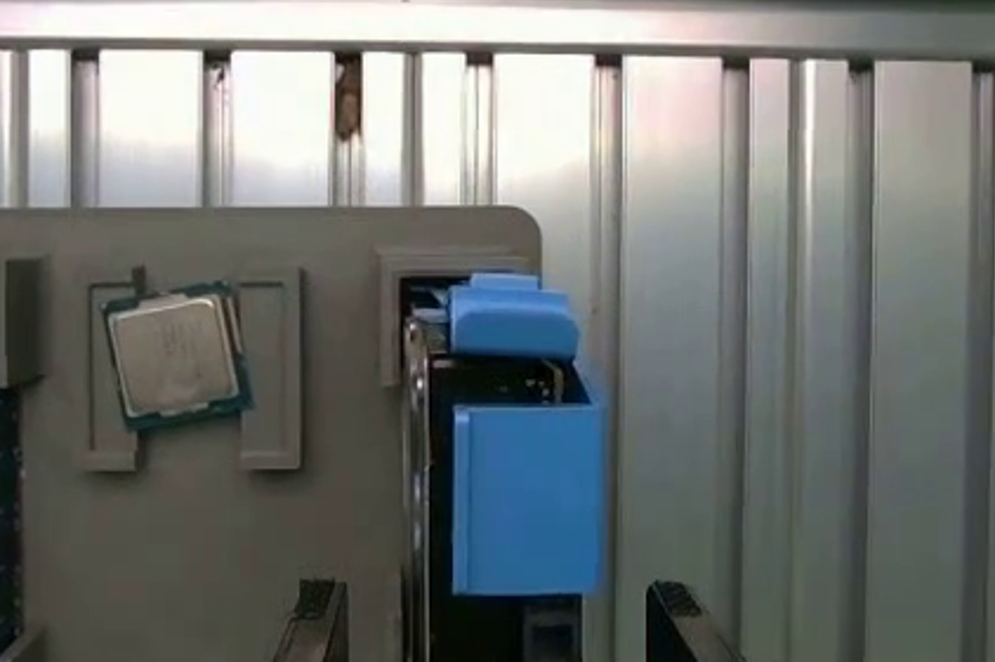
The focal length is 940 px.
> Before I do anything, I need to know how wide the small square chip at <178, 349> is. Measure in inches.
1.4 inches
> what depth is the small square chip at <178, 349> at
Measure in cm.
26.4 centimeters
